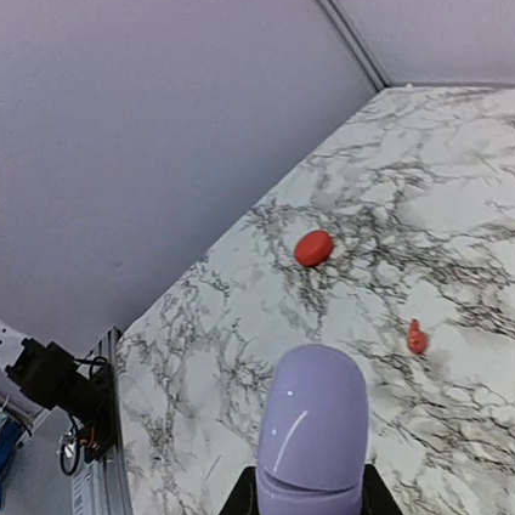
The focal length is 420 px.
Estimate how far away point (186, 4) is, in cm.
61.8
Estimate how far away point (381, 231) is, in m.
0.456
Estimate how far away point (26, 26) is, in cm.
50.6
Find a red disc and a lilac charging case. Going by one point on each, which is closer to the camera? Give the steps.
Red disc: pixel (315, 247), depth ≈ 47.8 cm
Lilac charging case: pixel (312, 447), depth ≈ 6.8 cm
Depths: 6.8 < 47.8
Closer: lilac charging case
